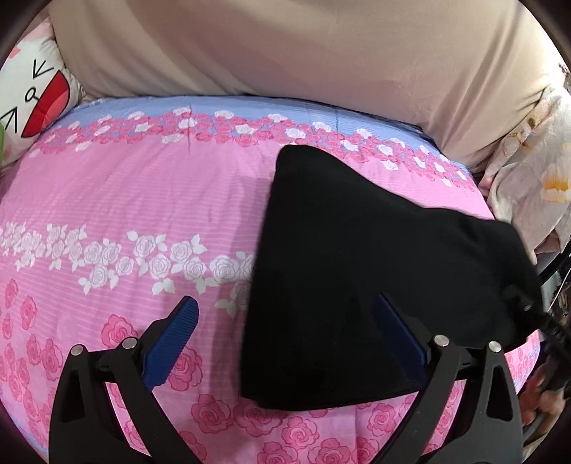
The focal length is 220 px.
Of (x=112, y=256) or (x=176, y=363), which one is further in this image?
(x=112, y=256)

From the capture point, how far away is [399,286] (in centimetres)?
17.8

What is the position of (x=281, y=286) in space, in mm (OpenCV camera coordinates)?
(-2, 42, 165)

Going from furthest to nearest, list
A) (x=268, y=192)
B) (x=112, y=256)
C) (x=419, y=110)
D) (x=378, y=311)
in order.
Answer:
(x=419, y=110)
(x=268, y=192)
(x=112, y=256)
(x=378, y=311)

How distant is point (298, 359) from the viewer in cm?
13.1

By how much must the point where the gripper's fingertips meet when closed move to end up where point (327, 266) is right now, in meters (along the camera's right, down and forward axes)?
(0.035, -0.006, 0.045)

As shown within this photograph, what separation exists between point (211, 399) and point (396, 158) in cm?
48.0

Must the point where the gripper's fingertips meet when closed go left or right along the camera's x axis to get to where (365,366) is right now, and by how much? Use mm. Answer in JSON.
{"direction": "right", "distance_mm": 60}

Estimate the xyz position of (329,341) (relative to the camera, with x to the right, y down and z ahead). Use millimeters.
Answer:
(32, 78, 141)

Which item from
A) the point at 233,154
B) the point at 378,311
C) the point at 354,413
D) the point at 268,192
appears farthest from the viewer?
the point at 233,154

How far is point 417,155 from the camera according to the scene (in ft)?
1.427

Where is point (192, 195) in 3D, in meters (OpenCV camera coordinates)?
(-0.103, -0.041, 0.229)

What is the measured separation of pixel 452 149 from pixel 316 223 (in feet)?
1.892

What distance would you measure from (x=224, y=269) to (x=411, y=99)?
514mm

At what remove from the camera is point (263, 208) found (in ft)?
0.777

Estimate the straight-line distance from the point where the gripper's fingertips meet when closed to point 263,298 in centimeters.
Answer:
3.9

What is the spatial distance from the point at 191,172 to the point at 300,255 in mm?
175

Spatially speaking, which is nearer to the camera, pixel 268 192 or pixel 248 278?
pixel 248 278

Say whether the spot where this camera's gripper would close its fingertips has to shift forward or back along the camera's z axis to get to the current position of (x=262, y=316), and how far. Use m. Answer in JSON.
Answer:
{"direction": "forward", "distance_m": 0.023}

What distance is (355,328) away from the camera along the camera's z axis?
0.485 feet

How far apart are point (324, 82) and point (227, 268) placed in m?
0.392

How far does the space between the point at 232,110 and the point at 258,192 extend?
0.248m

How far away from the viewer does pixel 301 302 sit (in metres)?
0.157

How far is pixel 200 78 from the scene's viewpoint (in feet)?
1.175

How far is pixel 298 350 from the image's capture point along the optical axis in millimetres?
135

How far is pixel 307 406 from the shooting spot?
0.378 ft

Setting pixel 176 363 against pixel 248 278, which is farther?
pixel 248 278
